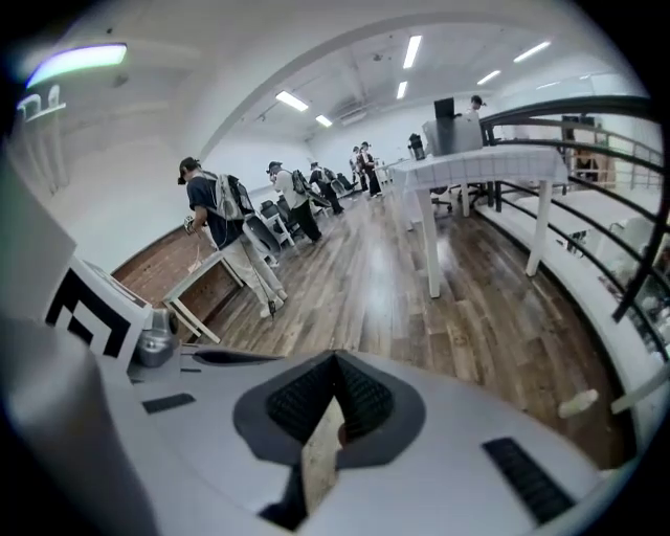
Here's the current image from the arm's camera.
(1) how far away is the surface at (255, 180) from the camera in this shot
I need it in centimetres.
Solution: Estimated at 303.2 centimetres.
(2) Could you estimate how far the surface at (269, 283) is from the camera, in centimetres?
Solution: 149.3 centimetres, roughly.
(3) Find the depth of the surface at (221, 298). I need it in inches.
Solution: Approximately 85.5 inches.
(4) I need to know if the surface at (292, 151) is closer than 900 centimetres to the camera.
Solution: yes
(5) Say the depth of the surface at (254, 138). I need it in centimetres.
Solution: It's about 296.5 centimetres away.
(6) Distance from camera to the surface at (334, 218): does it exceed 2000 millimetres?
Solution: yes
